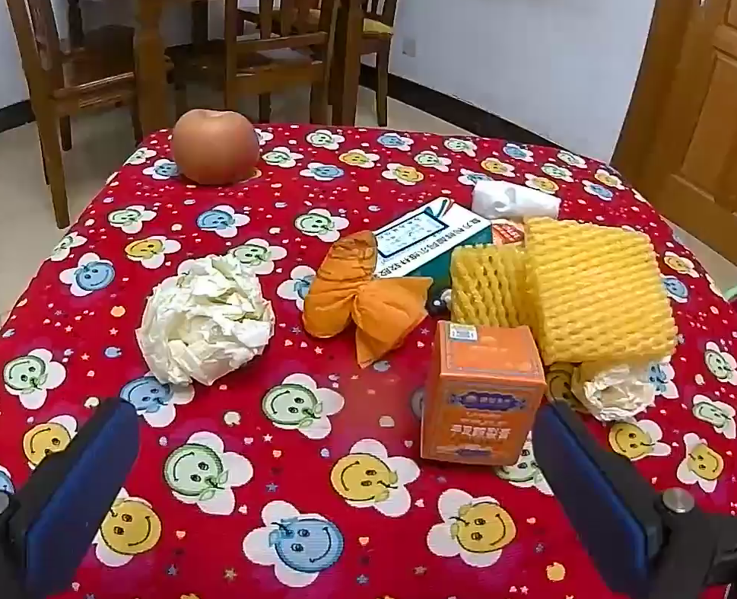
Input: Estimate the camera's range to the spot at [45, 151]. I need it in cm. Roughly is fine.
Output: Roughly 104 centimeters
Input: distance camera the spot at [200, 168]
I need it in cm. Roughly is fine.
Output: Roughly 35 centimeters
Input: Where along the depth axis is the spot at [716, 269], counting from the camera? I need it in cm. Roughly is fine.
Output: Roughly 143 centimeters
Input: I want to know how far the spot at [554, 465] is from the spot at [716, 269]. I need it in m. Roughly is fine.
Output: Roughly 1.86 meters
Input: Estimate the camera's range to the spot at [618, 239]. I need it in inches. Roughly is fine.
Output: Roughly 9 inches
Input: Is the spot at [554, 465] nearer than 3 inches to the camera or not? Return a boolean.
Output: False
